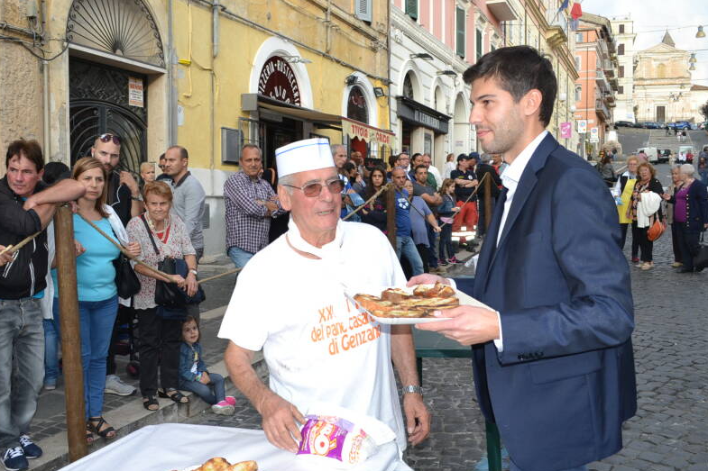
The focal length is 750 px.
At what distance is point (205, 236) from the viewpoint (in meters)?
12.9

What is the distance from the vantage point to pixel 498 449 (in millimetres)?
4150

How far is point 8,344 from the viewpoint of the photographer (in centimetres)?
439

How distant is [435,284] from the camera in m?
2.52

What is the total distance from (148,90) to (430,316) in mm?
11002

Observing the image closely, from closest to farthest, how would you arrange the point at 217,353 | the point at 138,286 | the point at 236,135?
the point at 138,286 < the point at 217,353 < the point at 236,135

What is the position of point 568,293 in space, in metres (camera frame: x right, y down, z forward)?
(0.61, 0.17, 2.18)

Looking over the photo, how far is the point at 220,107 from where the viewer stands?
1355cm

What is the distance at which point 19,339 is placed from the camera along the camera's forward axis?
14.9 feet

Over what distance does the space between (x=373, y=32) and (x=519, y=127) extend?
1907 cm

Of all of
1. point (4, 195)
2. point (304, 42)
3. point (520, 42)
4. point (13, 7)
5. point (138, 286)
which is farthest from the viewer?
point (520, 42)

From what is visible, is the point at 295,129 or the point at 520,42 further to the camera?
the point at 520,42

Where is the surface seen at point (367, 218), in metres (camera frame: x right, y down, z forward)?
(0.18, -0.23, 10.17)

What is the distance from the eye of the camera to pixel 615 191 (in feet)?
69.8

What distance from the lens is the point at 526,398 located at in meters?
2.21

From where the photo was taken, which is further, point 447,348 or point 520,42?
point 520,42

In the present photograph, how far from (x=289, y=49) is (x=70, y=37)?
22.4ft

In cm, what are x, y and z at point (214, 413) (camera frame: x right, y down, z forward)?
(-109, 140, 581)

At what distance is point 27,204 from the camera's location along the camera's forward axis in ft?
14.1

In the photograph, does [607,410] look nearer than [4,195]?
Yes

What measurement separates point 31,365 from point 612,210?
12.2ft

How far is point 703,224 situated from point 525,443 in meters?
12.1

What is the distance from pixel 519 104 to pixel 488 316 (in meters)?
0.70
